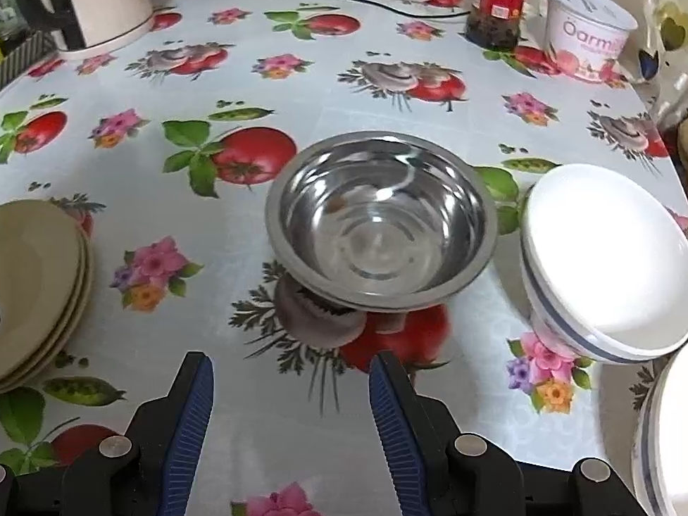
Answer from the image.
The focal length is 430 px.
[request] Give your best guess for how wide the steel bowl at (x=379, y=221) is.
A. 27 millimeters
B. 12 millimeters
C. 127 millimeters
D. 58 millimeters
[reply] C
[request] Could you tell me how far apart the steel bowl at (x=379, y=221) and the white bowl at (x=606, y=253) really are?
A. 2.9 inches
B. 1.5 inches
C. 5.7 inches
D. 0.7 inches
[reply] C
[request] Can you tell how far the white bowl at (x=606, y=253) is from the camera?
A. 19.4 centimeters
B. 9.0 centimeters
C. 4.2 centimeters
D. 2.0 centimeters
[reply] A
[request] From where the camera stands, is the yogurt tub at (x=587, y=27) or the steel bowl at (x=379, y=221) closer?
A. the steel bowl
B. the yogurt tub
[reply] A
